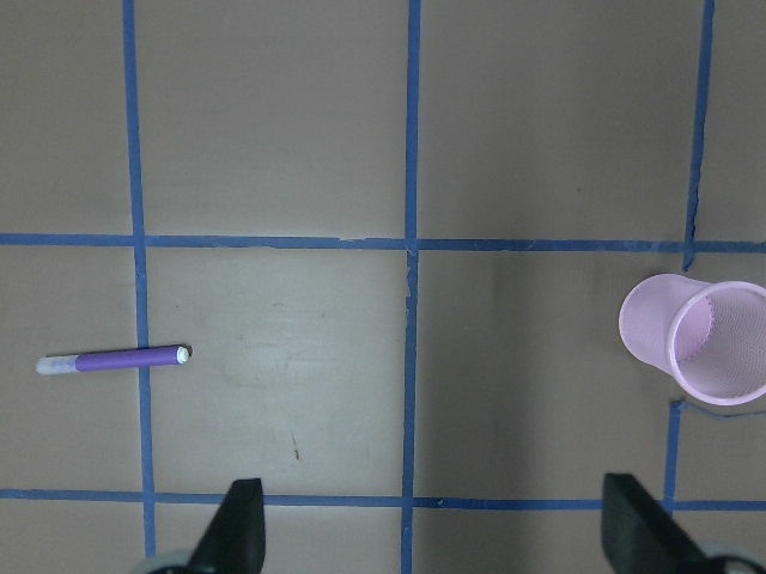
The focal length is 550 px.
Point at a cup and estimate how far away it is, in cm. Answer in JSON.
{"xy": [695, 329], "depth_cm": 48.9}
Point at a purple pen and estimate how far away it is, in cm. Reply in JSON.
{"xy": [160, 355], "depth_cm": 48.8}
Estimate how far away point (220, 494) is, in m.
0.52
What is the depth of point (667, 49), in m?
0.46
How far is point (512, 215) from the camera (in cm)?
48.1
